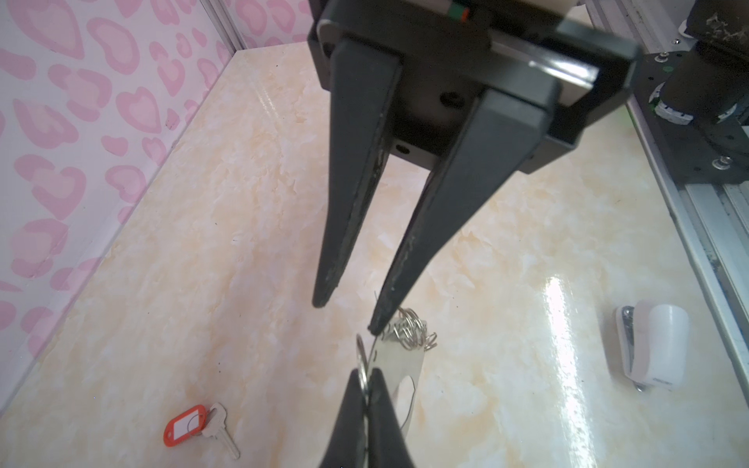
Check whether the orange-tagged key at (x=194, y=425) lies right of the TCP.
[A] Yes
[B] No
[B]

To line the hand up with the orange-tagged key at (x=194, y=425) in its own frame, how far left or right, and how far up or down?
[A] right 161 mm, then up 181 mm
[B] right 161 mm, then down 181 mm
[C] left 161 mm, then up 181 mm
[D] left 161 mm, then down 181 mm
[D]

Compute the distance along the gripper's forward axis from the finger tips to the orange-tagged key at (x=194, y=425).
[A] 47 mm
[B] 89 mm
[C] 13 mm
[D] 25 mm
[B]

